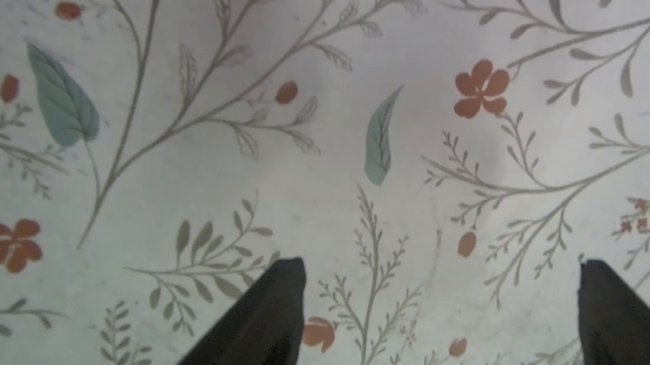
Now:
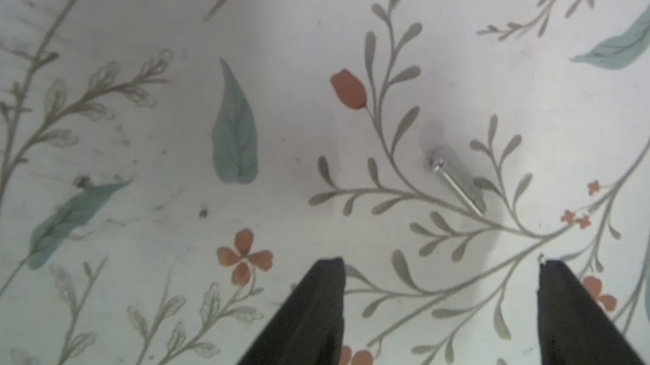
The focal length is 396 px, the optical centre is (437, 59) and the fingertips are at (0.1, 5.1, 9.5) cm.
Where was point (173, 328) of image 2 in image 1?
[349, 0]
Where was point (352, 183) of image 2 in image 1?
out of view
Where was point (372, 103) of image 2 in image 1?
out of view
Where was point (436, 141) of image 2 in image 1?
out of view
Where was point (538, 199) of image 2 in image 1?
out of view
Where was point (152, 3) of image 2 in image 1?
out of view
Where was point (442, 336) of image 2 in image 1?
[573, 76]
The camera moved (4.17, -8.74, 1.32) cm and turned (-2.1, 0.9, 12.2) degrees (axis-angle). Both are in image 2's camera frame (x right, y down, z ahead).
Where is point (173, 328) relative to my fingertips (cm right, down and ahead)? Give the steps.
Match in image 1: (349, 0)
Lens distortion: small
With the camera's turn undone = (349, 0) rotated by (2.1, -0.9, -12.2) degrees = (330, 6)
Disparity in y = 6 - 328 = -322 px
Pixels from centre = 6 - 59 = -53 px
Depth = (focal length * move down - pixels from centre * move ahead) / disparity = (396 * (-8.74) - (-53) * 1.32) / (-322) = (-3461.04 - (-69.96)) / (-322) = -3391.08 / (-322) = 10.5 cm
Right of the camera ≈ -7.1 cm
Down from the camera ≈ 6.7 cm
From the fingertips = (right, down, depth) - fingertips = (-7.1, 6.7, 10.5) - (0.1, 5.1, 9.5) = (-7.2, 1.6, 1.0) cm
Would the fingertips close on that exact spot? no
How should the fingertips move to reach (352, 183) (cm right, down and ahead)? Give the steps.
Match in image 1: out of view, so can't triangulate
Estimated depth ≈ 11.1 cm
Right of the camera ≈ -2.4 cm
Down from the camera ≈ 3.3 cm
From the fingertips = (right, down, depth) - fingertips = (-2.4, 3.3, 11.1) - (0.1, 5.1, 9.5) = (-2.5, -1.8, 1.6) cm
Would the fingertips close on that exact spot? no
